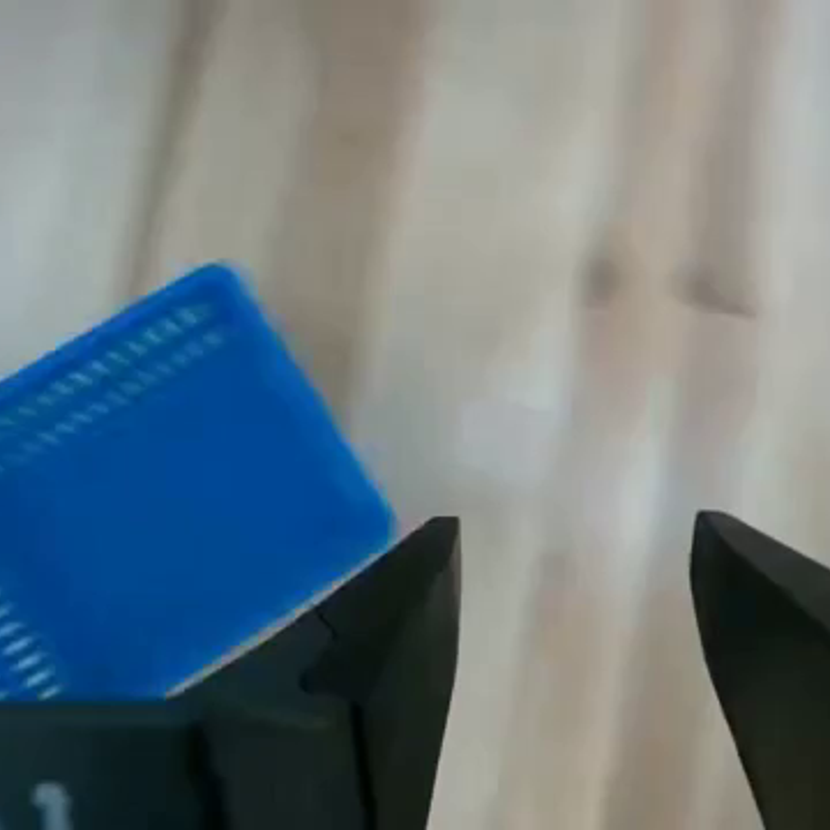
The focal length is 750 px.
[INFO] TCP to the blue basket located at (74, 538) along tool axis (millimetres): 160
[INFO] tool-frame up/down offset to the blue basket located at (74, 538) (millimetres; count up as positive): -91
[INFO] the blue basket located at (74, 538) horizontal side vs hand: left
